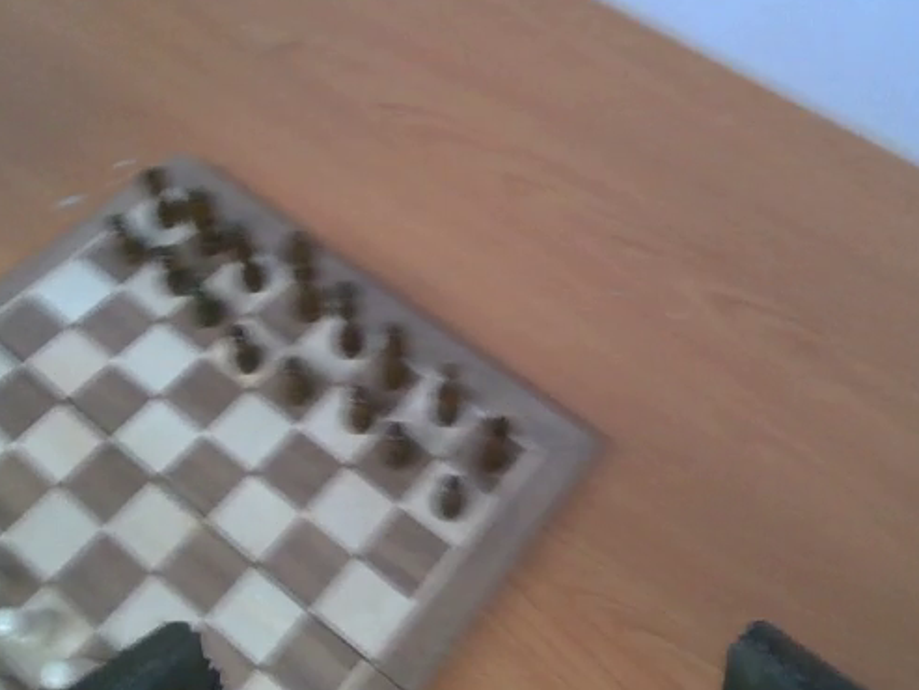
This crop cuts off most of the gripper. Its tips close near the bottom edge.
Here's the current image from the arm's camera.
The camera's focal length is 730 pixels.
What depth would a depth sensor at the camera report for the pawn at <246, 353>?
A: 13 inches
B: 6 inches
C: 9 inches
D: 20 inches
A: 13 inches
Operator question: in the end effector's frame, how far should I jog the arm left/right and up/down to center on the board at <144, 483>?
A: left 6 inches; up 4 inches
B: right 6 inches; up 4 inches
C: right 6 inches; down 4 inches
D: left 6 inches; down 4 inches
D: left 6 inches; down 4 inches
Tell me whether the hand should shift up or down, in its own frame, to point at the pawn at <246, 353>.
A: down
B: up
A: down
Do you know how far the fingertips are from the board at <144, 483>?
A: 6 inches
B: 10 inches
B: 10 inches
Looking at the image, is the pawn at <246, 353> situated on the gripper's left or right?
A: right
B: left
B: left
